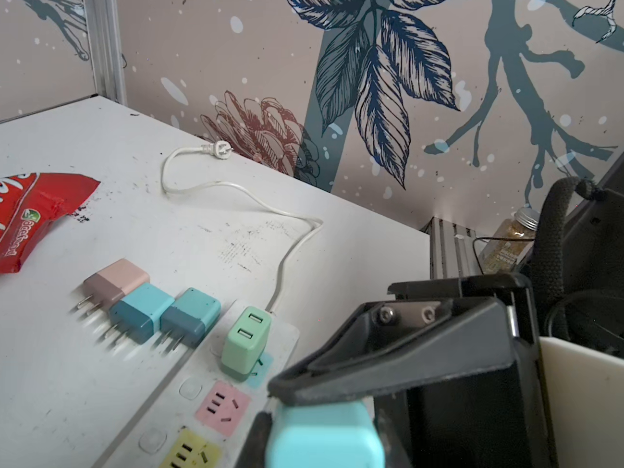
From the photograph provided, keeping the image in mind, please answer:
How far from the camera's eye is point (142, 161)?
543 mm

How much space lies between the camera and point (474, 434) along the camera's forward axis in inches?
4.68

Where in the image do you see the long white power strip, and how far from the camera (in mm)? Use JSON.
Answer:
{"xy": [183, 442], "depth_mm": 241}

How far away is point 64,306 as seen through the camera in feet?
1.074

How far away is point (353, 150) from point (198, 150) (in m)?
0.287

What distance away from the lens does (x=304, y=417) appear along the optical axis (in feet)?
0.244

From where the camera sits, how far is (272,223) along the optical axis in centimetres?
51.0

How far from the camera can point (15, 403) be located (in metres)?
0.260

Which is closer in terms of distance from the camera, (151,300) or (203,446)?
(203,446)

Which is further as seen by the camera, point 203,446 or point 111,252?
point 111,252

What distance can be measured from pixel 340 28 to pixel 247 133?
0.861 ft

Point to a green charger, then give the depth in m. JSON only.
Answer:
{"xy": [245, 345], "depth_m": 0.259}

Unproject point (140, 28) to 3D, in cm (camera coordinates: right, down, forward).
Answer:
(-32.4, -36.4, 63.6)

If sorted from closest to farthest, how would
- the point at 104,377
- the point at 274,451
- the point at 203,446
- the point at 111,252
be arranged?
the point at 274,451
the point at 203,446
the point at 104,377
the point at 111,252

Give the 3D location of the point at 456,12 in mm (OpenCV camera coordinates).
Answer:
(209, -299, 469)

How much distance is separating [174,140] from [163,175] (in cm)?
12.4

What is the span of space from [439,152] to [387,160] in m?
0.094

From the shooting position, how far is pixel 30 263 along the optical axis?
354mm

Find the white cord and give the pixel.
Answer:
[304,238]

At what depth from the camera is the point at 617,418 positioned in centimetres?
9.6
